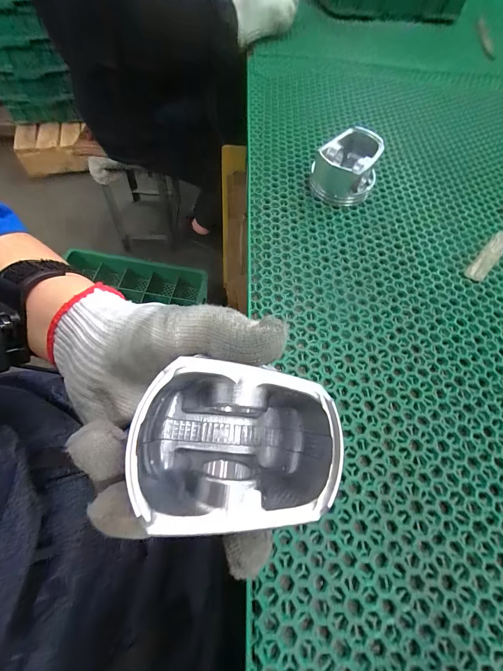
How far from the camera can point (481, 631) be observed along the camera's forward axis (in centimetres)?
17.5

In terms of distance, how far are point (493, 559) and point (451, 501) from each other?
3.8 centimetres

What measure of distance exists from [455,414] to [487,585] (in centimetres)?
10.9

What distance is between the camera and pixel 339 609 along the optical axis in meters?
0.175

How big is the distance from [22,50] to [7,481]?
1.457 metres

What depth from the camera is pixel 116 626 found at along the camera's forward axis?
25.8 cm

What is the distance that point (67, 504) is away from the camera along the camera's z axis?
23.9cm

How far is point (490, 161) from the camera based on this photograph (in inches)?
21.46

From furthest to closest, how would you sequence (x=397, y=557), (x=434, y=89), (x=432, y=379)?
1. (x=434, y=89)
2. (x=432, y=379)
3. (x=397, y=557)

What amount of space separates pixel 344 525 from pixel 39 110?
5.594 ft

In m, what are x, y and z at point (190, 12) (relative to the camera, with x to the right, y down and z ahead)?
(-0.098, -0.518, 0.463)

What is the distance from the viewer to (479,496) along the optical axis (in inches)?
8.22

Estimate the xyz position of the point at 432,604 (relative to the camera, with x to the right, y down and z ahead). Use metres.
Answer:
(0.112, 0.167, 0.180)

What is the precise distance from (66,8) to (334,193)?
56.3 cm

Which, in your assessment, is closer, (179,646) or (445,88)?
(179,646)

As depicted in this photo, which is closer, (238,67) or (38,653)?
(38,653)

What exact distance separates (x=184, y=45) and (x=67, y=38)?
8.72 inches

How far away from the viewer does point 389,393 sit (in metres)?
0.242

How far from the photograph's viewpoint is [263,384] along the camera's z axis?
0.113m

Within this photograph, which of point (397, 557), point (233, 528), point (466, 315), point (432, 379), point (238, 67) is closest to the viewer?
point (233, 528)

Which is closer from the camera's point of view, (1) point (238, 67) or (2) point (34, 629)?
(2) point (34, 629)

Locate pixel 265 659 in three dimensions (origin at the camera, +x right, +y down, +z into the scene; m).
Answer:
(0.008, 0.184, 0.164)

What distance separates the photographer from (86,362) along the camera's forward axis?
0.480 feet
